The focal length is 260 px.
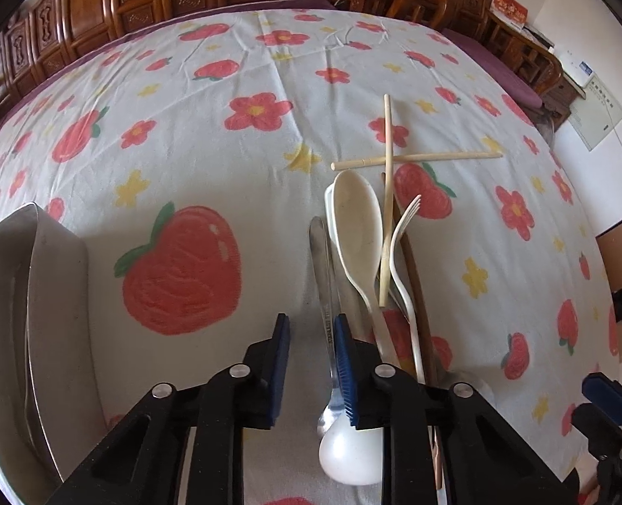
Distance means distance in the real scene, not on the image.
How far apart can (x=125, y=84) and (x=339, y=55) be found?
0.27 m

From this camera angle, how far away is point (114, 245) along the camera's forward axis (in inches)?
5.29

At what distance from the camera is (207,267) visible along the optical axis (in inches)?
5.37

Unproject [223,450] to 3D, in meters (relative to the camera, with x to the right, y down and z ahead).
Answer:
(-0.020, 0.046, 0.044)

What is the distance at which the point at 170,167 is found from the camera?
0.522 ft

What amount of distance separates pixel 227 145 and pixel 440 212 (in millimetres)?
161

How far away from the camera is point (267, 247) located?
0.14 metres

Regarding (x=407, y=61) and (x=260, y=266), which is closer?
(x=260, y=266)

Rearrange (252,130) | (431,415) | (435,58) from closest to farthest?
(431,415) → (252,130) → (435,58)

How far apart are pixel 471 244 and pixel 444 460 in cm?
15.1

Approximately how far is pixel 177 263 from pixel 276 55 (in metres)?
0.25

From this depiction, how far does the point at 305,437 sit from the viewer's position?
10.8 centimetres

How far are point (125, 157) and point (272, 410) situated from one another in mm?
211

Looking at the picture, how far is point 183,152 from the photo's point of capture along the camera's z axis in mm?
165

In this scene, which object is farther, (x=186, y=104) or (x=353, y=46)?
(x=353, y=46)

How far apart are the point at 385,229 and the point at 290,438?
129 mm

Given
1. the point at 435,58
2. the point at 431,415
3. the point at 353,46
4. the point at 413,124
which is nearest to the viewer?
the point at 431,415

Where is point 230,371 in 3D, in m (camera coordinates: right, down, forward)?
(-0.026, 0.039, 0.075)

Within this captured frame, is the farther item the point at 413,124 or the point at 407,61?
the point at 407,61

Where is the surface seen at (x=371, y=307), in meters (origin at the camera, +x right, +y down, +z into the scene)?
(0.031, 0.029, 0.130)

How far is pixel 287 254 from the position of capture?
144 mm

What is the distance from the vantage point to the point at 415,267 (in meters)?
0.15

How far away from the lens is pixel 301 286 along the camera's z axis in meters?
0.14
